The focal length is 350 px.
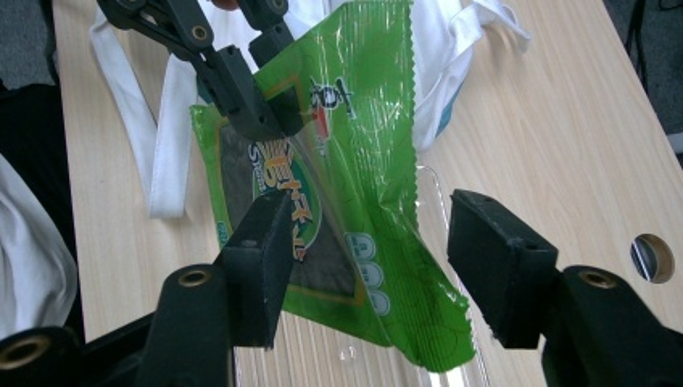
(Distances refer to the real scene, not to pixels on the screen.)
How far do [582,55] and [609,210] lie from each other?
0.18 meters

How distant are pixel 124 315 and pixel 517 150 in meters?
0.39

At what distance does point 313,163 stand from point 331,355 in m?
0.22

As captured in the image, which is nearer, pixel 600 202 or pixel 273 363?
pixel 273 363

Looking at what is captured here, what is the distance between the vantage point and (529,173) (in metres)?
0.35

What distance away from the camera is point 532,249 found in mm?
71

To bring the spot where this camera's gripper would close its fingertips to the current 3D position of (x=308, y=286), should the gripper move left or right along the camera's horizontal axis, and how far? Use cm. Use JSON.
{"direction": "left", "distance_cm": 2.2}

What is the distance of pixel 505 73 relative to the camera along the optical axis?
37.7cm

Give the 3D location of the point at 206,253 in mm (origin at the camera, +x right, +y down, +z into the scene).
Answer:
(-111, 50, 291)

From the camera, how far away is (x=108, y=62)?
0.31 m

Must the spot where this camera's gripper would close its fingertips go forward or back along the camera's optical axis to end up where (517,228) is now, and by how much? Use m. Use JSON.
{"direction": "back", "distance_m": 0.035}

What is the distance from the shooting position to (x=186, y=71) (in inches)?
9.30

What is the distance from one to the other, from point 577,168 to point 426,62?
21.4 cm

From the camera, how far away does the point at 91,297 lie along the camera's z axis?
271 mm

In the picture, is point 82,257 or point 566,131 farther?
point 566,131

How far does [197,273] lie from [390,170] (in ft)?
0.20

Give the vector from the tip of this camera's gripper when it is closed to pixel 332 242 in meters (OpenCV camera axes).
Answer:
(-0.012, 0.009, 0.015)

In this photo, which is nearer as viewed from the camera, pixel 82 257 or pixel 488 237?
pixel 488 237

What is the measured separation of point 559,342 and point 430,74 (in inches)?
8.89

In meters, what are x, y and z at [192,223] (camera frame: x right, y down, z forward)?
(-0.125, 0.024, 0.295)

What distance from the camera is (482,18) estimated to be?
37.4 centimetres

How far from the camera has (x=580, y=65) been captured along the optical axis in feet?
1.30

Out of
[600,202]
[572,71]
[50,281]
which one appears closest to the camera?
[50,281]

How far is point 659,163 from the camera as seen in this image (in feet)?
1.24

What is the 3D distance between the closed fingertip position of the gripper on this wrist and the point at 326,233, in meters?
0.02

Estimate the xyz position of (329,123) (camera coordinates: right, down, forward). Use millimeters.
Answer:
(-3, -22, 110)

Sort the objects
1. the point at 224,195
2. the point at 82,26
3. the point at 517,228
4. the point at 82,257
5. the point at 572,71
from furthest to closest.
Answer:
the point at 572,71, the point at 82,26, the point at 82,257, the point at 224,195, the point at 517,228
